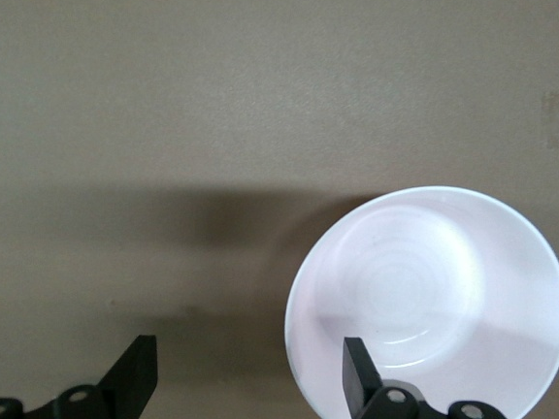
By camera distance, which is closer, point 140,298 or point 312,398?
point 312,398

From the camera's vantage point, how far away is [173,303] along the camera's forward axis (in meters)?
0.199

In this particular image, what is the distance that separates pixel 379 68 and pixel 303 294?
11.7 centimetres

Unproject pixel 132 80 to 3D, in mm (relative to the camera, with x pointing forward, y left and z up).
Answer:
(184, 73, 64)

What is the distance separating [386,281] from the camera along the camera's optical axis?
19.9 centimetres

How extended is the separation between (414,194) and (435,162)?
4.0cm

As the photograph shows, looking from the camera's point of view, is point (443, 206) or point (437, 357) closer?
point (443, 206)

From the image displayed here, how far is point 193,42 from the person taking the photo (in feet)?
0.597

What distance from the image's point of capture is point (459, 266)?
0.649 ft

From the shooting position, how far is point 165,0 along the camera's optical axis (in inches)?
7.05

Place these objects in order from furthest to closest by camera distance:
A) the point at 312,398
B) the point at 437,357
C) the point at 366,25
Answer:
the point at 437,357, the point at 366,25, the point at 312,398

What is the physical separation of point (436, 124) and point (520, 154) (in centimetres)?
4.7

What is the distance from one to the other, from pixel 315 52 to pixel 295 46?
1.1cm

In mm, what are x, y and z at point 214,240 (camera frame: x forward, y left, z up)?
(195, 34, -16)

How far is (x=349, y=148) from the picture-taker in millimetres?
190

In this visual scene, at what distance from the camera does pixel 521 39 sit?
0.184 meters

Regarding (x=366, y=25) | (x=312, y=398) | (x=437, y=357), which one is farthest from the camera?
(x=437, y=357)

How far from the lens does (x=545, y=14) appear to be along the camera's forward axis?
183 millimetres

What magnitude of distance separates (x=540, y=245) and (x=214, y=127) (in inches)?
6.09

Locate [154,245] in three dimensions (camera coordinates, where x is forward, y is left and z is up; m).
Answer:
(0.195, 0.065, -0.019)

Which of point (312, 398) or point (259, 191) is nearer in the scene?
point (312, 398)

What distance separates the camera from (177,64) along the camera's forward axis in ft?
0.601

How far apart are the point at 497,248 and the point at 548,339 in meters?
0.044
